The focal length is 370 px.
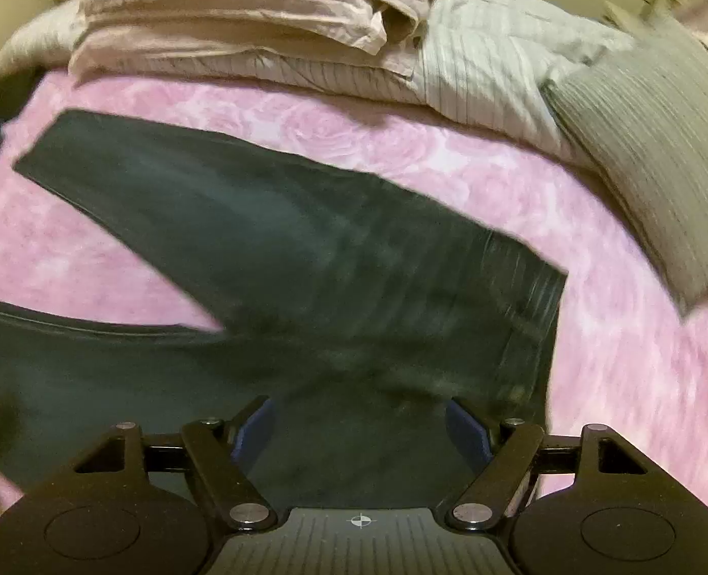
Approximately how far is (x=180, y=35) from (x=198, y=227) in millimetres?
407

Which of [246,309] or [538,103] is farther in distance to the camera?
[538,103]

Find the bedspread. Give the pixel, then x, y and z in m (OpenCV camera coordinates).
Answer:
(617, 368), at (0.311, 0.090, 0.369)

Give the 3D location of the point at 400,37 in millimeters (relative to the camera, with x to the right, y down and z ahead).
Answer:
(66, -355, 460)

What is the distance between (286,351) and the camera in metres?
0.33

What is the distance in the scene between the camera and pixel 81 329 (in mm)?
329

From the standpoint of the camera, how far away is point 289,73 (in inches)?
20.84

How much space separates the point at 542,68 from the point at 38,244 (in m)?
0.78

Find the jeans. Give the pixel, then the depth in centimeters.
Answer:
(281, 266), 38.5 centimeters

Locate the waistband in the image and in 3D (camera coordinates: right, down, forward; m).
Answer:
(530, 327), at (0.185, 0.040, 0.372)

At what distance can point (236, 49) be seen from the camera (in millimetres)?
511

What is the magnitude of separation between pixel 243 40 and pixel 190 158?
225mm

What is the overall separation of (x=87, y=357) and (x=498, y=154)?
585 mm

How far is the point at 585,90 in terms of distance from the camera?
0.43m

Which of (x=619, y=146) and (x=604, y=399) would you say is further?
(x=619, y=146)

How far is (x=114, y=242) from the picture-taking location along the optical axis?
0.40 m

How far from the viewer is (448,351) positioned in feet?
1.14

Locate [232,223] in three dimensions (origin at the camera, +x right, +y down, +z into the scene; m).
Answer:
(-0.135, -0.073, 0.415)

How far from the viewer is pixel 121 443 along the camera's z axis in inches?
2.89
